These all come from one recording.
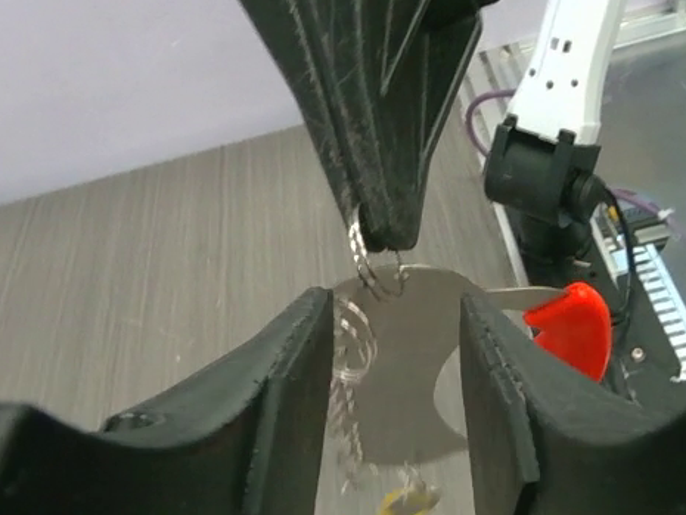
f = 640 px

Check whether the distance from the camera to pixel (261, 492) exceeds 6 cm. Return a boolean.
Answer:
true
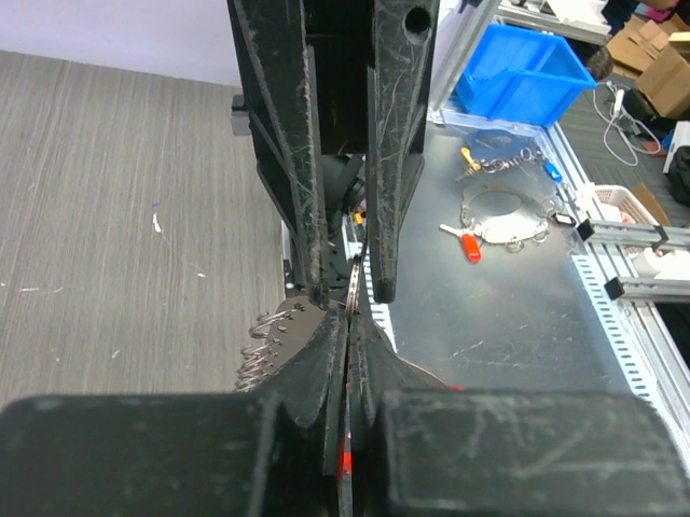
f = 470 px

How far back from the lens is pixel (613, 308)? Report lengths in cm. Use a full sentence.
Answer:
Along the camera's viewing axis, pixel (613, 308) is 69.7 cm out.
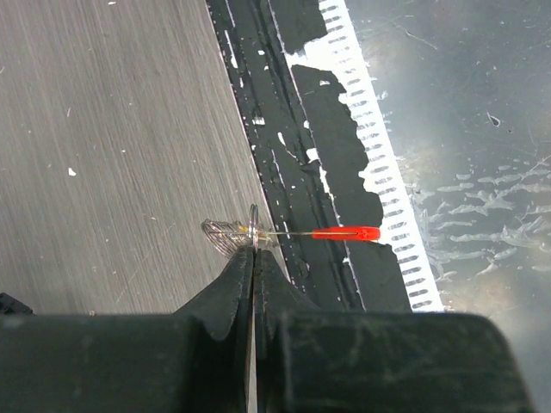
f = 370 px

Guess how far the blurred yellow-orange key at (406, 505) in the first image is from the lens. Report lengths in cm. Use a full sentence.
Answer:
The range from the camera to the blurred yellow-orange key at (406, 505) in the first image is 47.7 cm.
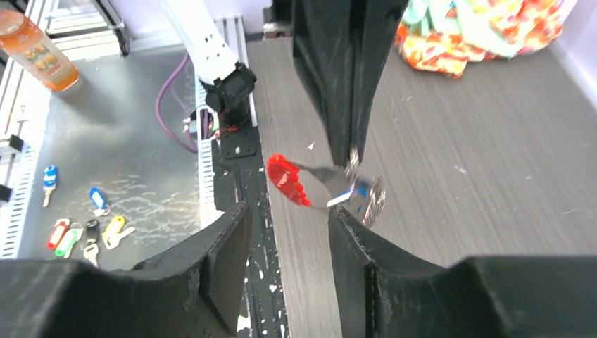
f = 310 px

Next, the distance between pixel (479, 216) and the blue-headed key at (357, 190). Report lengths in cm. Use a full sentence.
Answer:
The segment joining pixel (479, 216) and the blue-headed key at (357, 190) has a length of 47.2 cm.
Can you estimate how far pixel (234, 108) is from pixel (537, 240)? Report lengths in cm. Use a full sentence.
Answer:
As the crow flies, pixel (537, 240) to pixel (234, 108) is 58.9 cm.
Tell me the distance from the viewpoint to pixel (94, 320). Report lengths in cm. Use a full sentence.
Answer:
Pixel (94, 320) is at a depth of 3.8 cm.
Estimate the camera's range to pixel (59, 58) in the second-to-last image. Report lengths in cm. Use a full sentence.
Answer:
The estimated depth of pixel (59, 58) in the second-to-last image from the camera is 38.8 cm.
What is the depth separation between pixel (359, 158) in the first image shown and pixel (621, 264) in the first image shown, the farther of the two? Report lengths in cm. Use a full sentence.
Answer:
Pixel (621, 264) in the first image shown is farther from the camera than pixel (359, 158) in the first image shown by 40.4 cm.
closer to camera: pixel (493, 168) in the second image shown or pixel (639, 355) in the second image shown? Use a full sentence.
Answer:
Between pixel (639, 355) in the second image shown and pixel (493, 168) in the second image shown, the nearer to the camera turns out to be pixel (639, 355) in the second image shown.
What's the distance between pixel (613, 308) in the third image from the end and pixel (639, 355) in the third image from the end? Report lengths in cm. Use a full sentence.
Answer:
The distance of pixel (613, 308) in the third image from the end from pixel (639, 355) in the third image from the end is about 7.5 cm.
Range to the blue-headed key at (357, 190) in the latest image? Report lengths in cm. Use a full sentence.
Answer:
The distance between the camera and the blue-headed key at (357, 190) in the latest image comes out to 18.0 cm.
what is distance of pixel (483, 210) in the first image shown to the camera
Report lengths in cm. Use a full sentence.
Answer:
Pixel (483, 210) in the first image shown sits 63.5 cm from the camera.
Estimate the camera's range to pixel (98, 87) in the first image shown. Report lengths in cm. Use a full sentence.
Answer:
The distance between the lens and pixel (98, 87) in the first image shown is 77.1 cm.
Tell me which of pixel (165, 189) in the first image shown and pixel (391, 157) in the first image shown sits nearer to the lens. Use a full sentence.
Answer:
Comparing pixel (165, 189) in the first image shown and pixel (391, 157) in the first image shown, the smaller distance from the camera belongs to pixel (391, 157) in the first image shown.
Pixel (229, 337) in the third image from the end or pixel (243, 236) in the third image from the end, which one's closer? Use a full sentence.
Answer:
Of pixel (243, 236) in the third image from the end and pixel (229, 337) in the third image from the end, the camera is closer to pixel (229, 337) in the third image from the end.
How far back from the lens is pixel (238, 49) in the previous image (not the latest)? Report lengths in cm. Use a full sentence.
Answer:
The camera sees pixel (238, 49) in the previous image (not the latest) at a depth of 37.0 cm.
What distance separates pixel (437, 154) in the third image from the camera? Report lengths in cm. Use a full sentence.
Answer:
The range from the camera to pixel (437, 154) in the third image is 35.0 cm.
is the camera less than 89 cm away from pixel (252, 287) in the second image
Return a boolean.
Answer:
true
